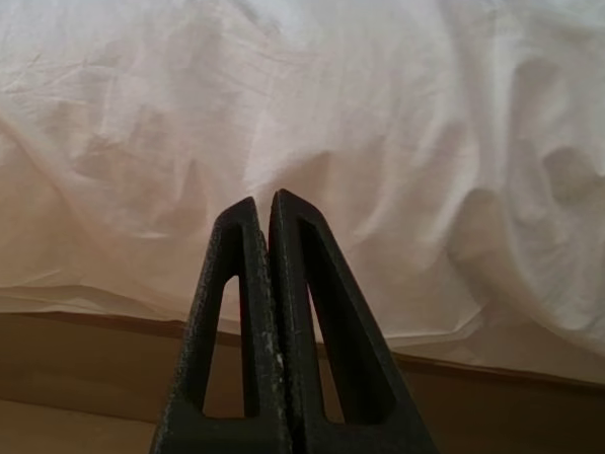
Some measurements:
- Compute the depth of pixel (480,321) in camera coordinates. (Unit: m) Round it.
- approx. 0.59 metres
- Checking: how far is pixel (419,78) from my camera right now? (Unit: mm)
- approx. 521 millimetres
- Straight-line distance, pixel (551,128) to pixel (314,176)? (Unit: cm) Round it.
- approx. 19 centimetres
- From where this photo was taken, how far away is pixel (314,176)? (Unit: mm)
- approx. 507 millimetres
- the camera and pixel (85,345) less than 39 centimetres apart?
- no
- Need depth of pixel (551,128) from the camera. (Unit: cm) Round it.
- approx. 54 centimetres
